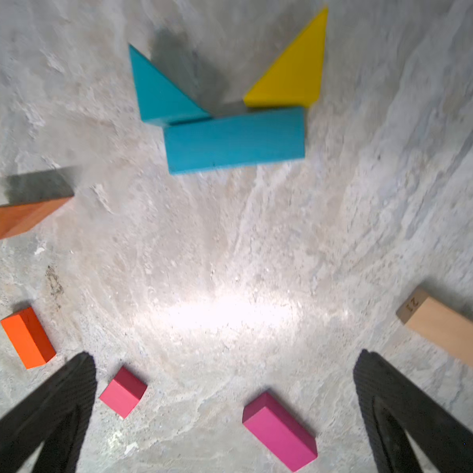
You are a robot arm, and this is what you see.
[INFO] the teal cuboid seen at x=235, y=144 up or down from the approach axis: up
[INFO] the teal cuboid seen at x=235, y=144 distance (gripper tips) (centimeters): 12.8
